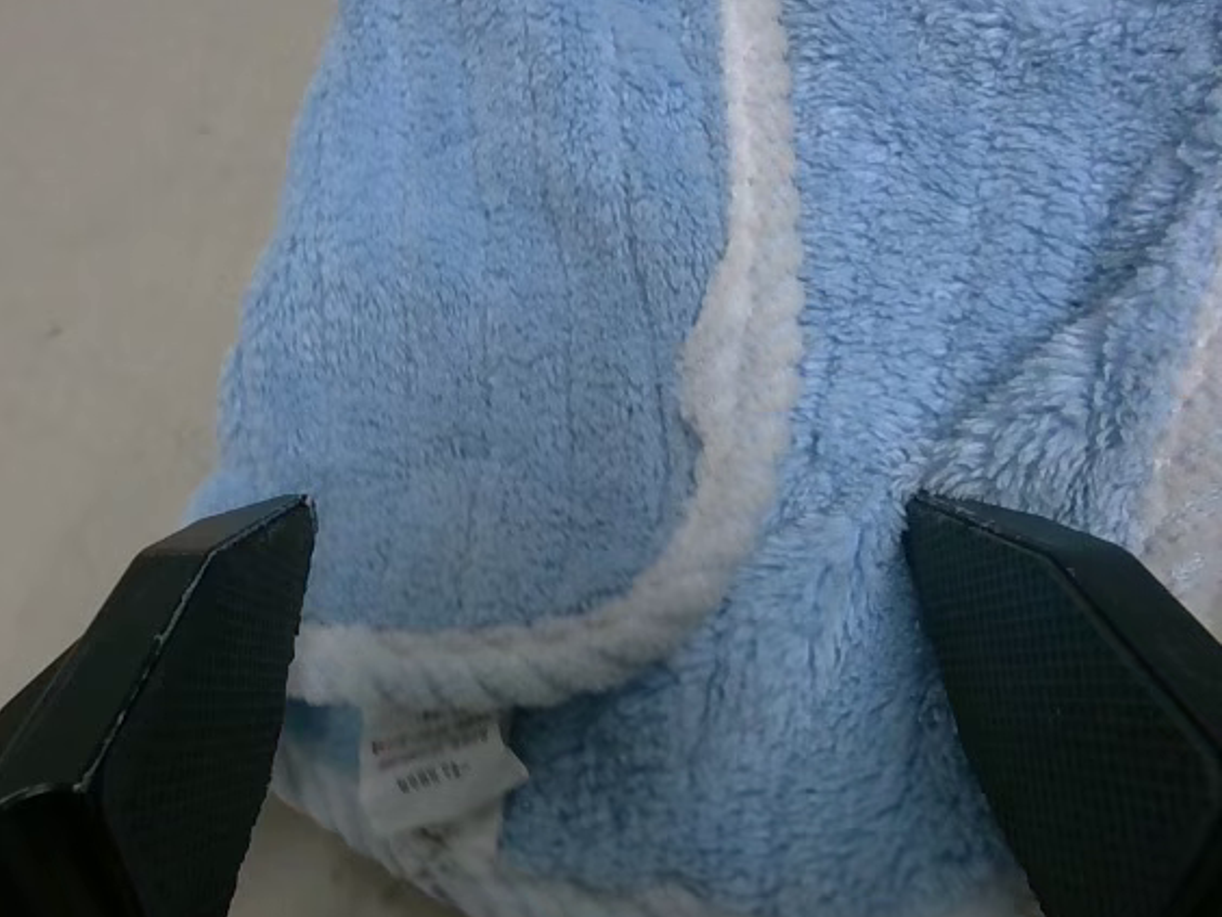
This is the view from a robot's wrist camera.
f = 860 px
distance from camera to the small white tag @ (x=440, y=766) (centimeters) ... 9.2
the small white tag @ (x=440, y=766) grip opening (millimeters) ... 12
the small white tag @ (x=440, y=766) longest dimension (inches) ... 0.7
